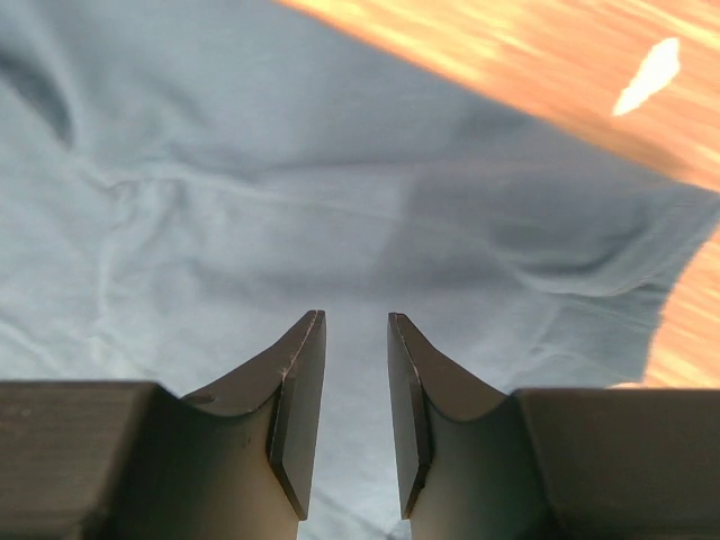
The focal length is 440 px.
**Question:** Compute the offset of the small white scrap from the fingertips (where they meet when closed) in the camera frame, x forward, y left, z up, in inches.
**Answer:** (0.4, -4.4, 3.6)

